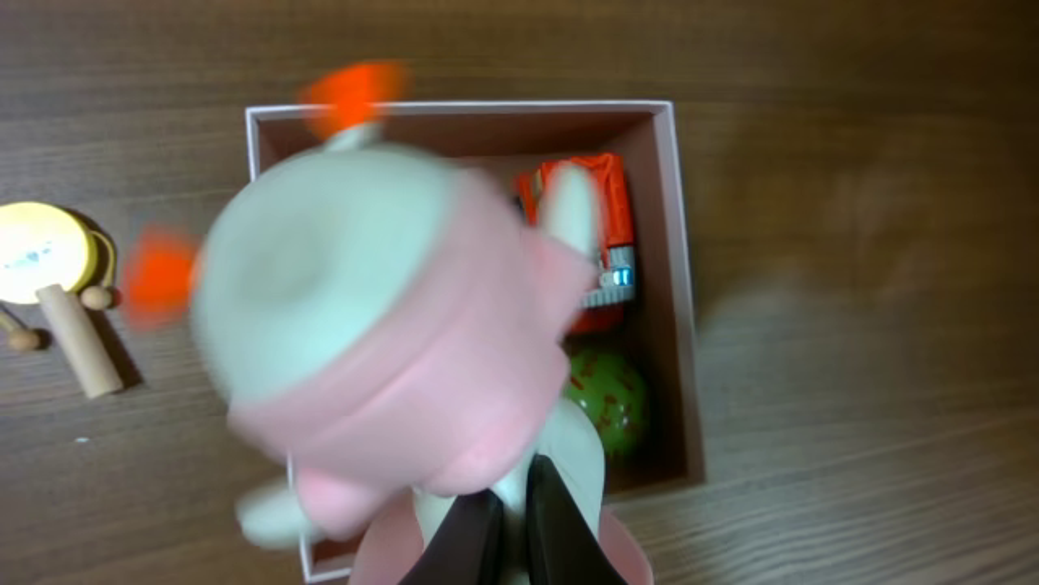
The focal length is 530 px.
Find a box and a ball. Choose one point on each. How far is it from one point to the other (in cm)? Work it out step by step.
Box: at (499, 135), depth ≈ 28.3 cm
Ball: at (607, 392), depth ≈ 28.2 cm
Offset across the image ≈ 14.9 cm
Depth offset = 28.3 - 28.2 = 0.1 cm
Total distance = √(offset across the image² + depth offset²) = √(14.9² + 0.1²) = 14.9 cm
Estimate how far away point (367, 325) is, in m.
0.077
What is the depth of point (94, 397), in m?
0.254
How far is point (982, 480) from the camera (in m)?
0.442
